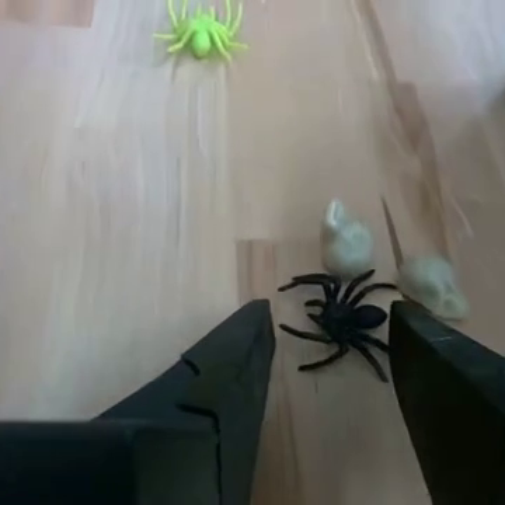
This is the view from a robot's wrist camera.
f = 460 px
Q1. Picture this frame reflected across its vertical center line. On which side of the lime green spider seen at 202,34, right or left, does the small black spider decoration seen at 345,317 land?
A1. left

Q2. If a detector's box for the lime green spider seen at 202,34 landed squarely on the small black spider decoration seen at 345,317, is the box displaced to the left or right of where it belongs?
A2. right

